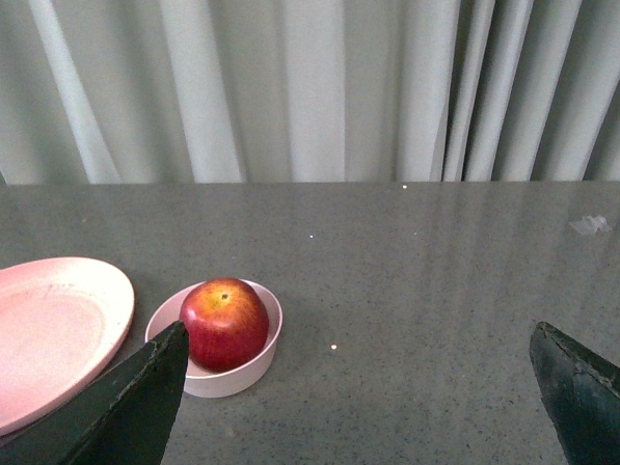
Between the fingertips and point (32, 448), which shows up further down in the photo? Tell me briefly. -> In the photo, point (32, 448) appears further down.
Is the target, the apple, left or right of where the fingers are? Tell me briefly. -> Left.
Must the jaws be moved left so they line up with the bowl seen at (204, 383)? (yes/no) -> Yes
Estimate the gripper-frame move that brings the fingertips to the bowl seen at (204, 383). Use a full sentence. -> It's 10.8 cm to the left, 20.2 cm down and 15.9 cm forward in the gripper's frame.
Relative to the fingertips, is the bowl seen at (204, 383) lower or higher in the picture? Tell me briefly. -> In the picture, the bowl seen at (204, 383) appears lower than the fingertips.
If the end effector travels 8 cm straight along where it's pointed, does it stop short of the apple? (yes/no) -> Yes
